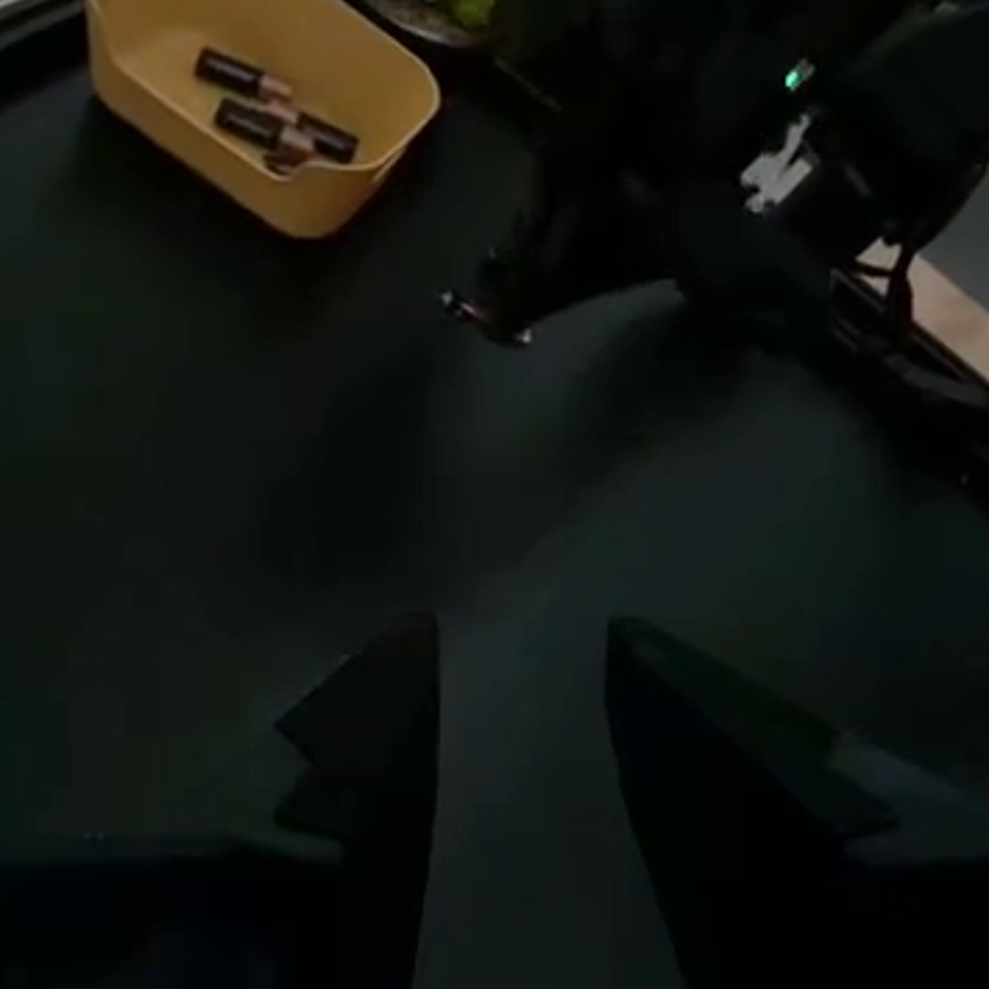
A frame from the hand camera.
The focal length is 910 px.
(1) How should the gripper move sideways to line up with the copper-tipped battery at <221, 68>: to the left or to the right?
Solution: Left.
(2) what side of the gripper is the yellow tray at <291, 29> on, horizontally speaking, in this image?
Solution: Left.
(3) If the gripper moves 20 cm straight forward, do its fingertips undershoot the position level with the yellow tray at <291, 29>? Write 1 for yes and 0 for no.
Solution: 1
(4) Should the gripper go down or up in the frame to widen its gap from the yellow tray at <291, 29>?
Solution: Down.
